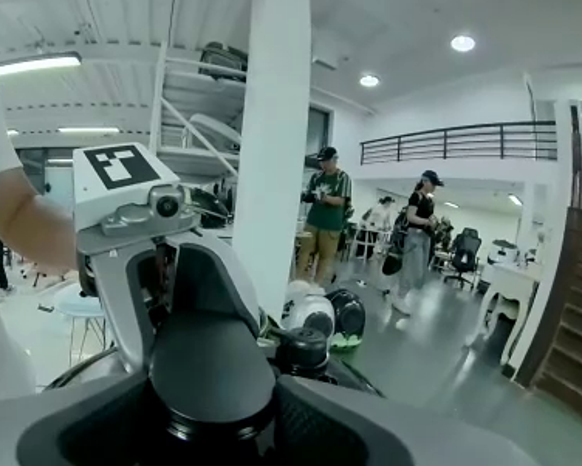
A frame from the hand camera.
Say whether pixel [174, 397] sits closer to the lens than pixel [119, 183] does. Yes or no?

yes

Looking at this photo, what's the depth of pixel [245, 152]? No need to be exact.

1.14 m

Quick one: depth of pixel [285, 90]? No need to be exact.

1.09 m

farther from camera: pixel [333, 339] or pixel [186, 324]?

pixel [333, 339]

